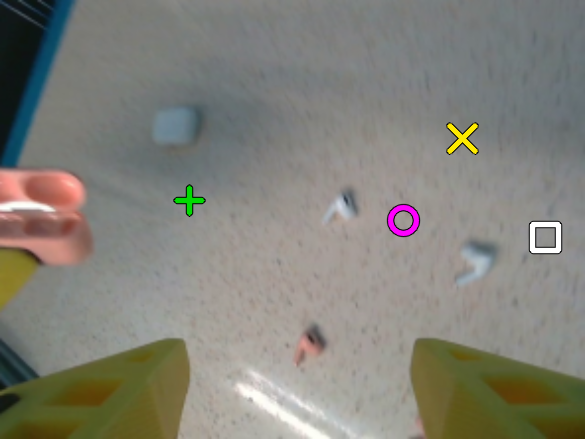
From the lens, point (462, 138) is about 280 mm away.
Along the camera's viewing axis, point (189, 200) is 398 mm out.
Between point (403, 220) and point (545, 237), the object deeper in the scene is point (403, 220).
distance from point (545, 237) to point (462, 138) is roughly 94 mm
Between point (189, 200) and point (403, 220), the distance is 232 mm.
